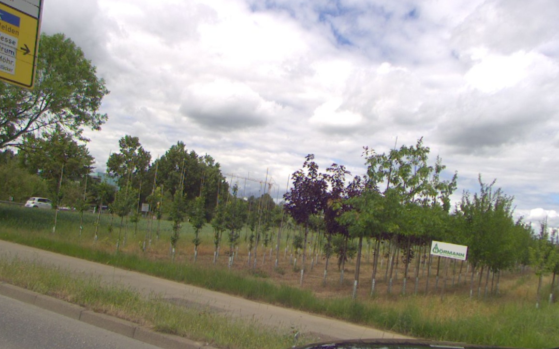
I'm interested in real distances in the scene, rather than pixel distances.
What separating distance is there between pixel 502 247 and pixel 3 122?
2871 cm

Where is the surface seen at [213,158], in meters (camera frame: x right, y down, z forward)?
(-10.84, -2.35, 78.55)

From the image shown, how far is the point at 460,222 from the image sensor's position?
23.3 meters

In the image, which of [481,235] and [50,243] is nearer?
[50,243]

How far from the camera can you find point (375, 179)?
50.9 ft

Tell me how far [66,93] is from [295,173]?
15328 millimetres

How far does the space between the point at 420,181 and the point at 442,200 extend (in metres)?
6.84

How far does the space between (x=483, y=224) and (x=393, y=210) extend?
247 inches

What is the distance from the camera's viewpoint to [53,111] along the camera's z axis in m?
28.5

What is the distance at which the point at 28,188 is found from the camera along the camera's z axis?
76.0 m

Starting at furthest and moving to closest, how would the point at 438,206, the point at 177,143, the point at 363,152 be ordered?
the point at 177,143 → the point at 438,206 → the point at 363,152

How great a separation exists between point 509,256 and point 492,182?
4740mm

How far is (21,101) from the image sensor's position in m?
25.2

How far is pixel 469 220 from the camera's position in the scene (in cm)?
2014

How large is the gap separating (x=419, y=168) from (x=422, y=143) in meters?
2.42

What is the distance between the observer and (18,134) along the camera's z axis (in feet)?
100

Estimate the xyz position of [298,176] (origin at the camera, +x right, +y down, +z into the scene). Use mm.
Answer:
(746, 84, 18396)

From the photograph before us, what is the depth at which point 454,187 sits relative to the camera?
2514 centimetres

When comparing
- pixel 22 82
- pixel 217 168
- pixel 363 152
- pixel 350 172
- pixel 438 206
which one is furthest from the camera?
pixel 217 168

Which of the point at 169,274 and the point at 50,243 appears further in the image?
the point at 50,243

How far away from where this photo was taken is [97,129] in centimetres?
3276

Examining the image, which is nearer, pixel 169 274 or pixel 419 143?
pixel 169 274

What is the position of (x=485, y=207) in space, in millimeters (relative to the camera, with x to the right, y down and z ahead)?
(8416, 1308, 19628)
